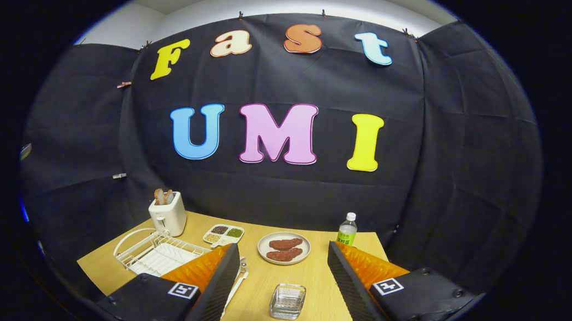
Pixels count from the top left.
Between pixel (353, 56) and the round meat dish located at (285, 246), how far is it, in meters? 1.053 meters
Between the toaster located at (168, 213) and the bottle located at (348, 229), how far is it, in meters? 0.682 meters
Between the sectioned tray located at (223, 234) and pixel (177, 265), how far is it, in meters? 0.268 meters
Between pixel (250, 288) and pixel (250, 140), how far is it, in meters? 0.694 meters
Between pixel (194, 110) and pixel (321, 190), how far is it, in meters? 0.794 meters
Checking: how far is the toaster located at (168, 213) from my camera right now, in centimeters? 58.5 centimeters
